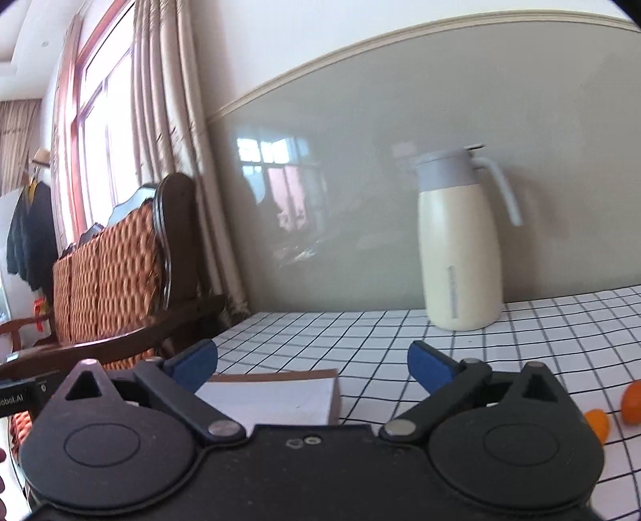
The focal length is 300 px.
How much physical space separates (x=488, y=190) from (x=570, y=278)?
0.785 feet

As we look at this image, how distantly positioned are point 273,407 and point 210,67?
92.5cm

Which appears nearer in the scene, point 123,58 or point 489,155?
point 489,155

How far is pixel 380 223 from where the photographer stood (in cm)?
58.6

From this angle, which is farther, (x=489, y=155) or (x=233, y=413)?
(x=489, y=155)

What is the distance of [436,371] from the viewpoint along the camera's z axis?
0.332 feet

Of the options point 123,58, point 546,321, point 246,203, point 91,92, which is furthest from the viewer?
point 91,92

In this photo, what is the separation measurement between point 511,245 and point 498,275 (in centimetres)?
11.2

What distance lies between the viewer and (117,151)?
1210 mm

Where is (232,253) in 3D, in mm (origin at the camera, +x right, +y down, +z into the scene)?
(-219, -52, 775)

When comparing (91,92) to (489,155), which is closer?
(489,155)

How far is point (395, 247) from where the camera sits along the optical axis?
582mm

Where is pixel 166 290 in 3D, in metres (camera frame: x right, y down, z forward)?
(-0.363, 0.043, 0.664)

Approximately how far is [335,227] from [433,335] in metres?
0.317

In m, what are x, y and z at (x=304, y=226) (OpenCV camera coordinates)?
(-0.025, -0.105, 0.674)

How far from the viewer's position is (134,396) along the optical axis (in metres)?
0.074

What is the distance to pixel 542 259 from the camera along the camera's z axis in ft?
1.438

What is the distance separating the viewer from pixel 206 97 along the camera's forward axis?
2.465ft

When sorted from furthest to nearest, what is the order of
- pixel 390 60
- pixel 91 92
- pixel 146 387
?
pixel 91 92
pixel 390 60
pixel 146 387

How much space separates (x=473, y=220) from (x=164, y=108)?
0.873 m

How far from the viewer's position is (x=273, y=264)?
74.1 centimetres

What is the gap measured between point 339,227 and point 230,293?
34.8 cm

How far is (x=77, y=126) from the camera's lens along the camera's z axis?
4.811 feet
